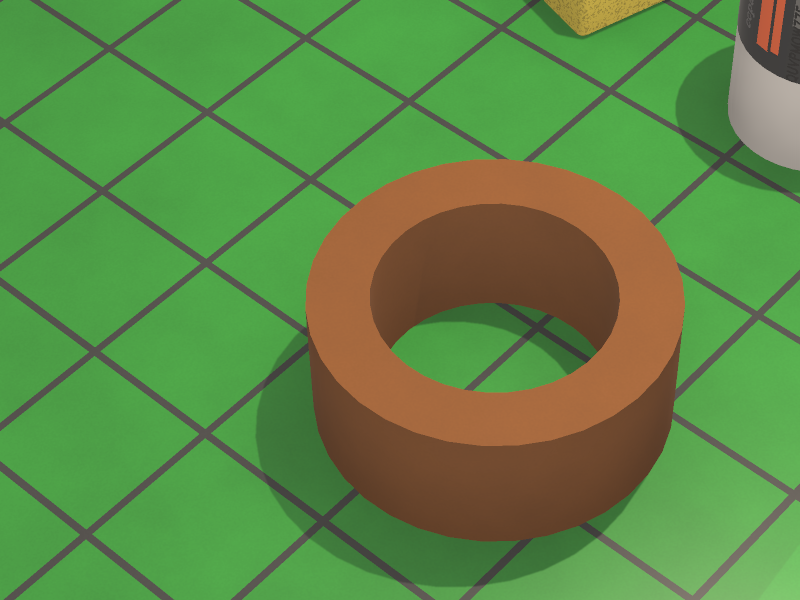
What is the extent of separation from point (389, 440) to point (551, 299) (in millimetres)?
100

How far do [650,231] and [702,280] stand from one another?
5.7 cm

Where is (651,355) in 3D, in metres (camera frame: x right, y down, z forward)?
(0.075, 0.016, 0.666)

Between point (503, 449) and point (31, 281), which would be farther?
point (31, 281)

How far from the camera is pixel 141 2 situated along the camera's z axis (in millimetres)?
845

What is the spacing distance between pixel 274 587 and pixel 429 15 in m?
0.257

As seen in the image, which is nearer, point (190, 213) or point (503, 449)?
point (503, 449)

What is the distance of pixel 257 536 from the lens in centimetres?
68.5

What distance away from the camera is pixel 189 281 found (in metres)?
0.753

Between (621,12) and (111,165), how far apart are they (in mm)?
196

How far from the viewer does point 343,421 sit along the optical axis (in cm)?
67.4

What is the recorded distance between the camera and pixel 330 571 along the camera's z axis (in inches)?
26.60

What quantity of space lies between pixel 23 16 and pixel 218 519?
0.808ft

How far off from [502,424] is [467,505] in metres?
0.033

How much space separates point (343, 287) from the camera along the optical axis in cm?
68.6

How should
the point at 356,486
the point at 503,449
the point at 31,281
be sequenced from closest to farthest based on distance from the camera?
1. the point at 503,449
2. the point at 356,486
3. the point at 31,281

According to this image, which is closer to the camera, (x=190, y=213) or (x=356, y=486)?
(x=356, y=486)

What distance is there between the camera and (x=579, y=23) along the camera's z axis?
82.1 centimetres

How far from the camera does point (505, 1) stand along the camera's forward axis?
84.1 cm

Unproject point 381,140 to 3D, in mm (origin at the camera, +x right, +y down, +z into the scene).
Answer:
(-7, -56, 794)

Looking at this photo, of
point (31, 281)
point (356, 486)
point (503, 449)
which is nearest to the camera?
point (503, 449)

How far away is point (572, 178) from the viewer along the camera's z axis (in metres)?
0.714

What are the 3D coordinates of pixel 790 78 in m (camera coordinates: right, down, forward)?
(0.131, -0.074, 0.751)
